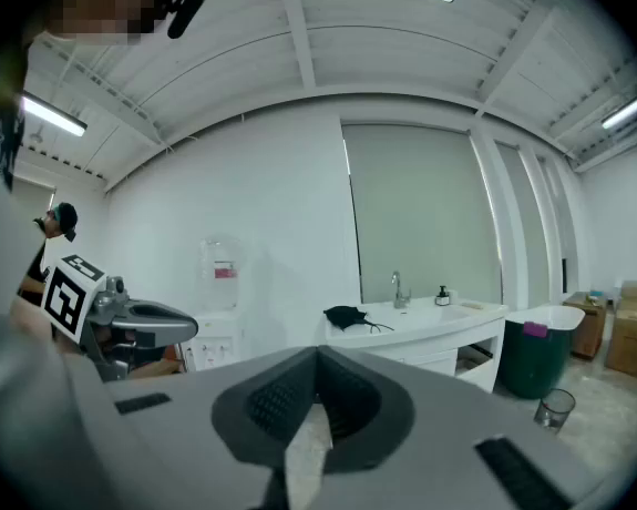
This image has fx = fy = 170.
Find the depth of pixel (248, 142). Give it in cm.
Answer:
138.8
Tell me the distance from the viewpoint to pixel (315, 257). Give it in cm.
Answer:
119.6
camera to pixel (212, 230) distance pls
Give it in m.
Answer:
1.301
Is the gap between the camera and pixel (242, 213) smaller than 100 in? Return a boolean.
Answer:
True
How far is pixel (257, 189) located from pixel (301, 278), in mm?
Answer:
835
